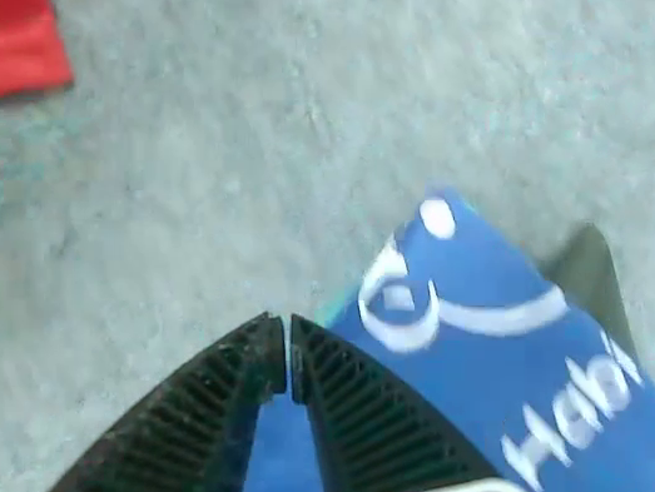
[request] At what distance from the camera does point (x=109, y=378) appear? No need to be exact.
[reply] roughly 22 centimeters
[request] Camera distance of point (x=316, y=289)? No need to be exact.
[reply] roughly 24 centimeters
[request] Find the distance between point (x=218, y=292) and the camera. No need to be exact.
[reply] roughly 22 centimeters
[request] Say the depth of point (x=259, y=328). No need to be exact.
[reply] roughly 13 centimeters
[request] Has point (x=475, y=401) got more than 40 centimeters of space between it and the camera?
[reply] no
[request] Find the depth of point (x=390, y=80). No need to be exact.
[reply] roughly 23 centimeters
